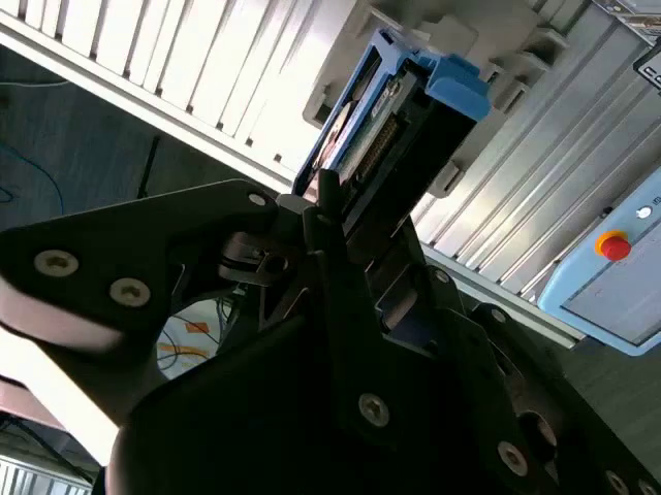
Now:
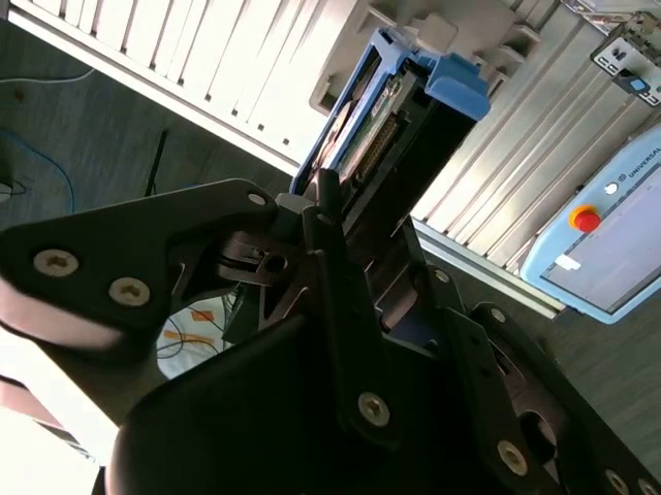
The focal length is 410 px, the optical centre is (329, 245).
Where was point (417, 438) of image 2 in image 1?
on the gripper
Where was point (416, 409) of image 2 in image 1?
on the gripper
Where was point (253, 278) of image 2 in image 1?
on the gripper
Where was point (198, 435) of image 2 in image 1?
on the gripper
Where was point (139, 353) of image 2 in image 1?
on the gripper
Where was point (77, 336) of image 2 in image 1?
on the gripper
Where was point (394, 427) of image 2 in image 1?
on the gripper
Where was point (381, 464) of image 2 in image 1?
on the gripper
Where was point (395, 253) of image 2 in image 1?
on the gripper
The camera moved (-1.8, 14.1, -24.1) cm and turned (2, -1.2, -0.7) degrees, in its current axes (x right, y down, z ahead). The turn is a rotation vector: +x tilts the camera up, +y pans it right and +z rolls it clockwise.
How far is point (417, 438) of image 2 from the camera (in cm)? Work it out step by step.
Same point in image 1: it moves with the camera, so can't triangulate
Estimated depth ~ 7.3 cm
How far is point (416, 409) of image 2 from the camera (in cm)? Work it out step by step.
Same point in image 1: it moves with the camera, so can't triangulate
Estimated depth ~ 7.9 cm
